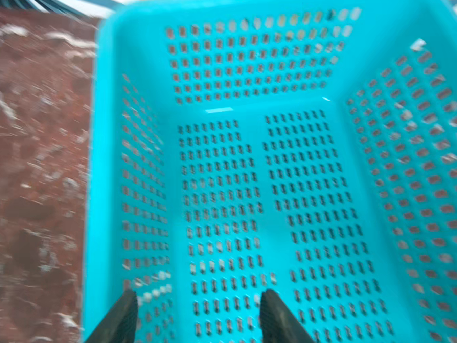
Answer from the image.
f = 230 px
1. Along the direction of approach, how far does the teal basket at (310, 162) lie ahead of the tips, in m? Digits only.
0.158
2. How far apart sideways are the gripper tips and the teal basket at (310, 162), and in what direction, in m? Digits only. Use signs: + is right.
0.118
